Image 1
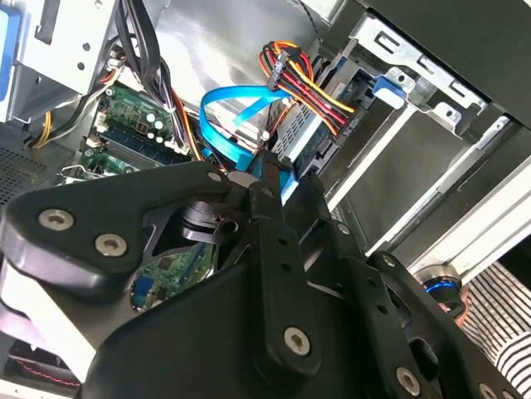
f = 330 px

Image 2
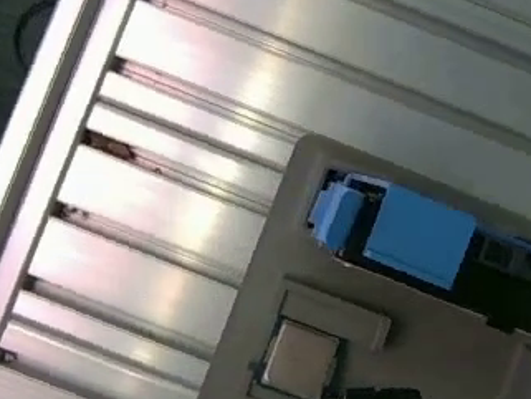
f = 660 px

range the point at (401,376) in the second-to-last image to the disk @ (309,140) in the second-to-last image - 0.155 m
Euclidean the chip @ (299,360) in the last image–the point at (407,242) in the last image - 0.164 m
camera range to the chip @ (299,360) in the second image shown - 0.324 m
